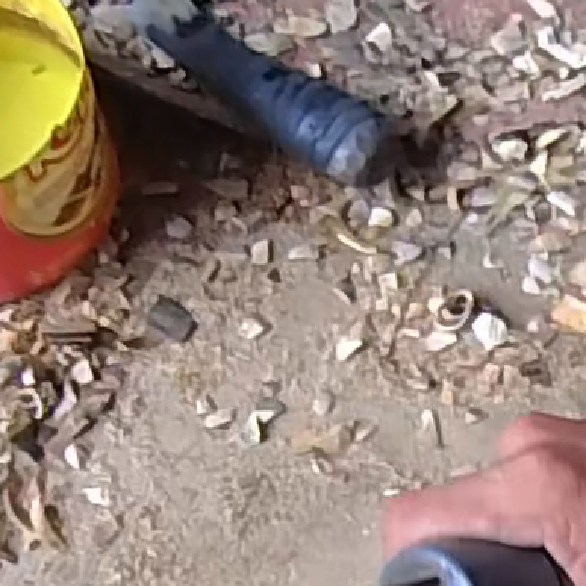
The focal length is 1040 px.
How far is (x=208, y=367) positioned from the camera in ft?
1.741

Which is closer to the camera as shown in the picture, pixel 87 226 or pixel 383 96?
pixel 87 226

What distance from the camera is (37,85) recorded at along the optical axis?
57.5 centimetres

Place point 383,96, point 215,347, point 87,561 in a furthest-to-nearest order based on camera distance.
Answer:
point 383,96, point 215,347, point 87,561

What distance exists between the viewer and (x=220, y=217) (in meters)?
0.569

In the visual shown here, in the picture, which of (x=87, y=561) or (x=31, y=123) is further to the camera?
(x=31, y=123)

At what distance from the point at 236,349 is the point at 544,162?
0.657 ft

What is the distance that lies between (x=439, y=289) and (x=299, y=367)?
0.284ft

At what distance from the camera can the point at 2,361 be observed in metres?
0.518

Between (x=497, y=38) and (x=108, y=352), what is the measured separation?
0.293 metres

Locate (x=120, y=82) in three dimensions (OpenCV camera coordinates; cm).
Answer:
(-9.3, -11.3, 57.3)

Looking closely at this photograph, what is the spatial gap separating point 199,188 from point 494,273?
0.167 m

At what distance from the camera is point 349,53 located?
61.5 cm

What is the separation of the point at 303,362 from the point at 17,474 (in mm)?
150

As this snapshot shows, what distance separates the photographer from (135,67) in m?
0.604

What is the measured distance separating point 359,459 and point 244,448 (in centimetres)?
5.7

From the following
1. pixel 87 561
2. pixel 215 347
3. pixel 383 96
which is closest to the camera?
pixel 87 561

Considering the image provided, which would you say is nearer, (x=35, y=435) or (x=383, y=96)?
(x=35, y=435)

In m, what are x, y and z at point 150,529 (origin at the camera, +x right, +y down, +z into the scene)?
(-0.068, 0.113, 0.493)

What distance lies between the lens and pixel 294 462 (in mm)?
506

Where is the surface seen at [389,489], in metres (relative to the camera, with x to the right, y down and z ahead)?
(0.047, 0.095, 0.498)

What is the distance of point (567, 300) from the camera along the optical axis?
54.1 centimetres

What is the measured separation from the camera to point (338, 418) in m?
0.516
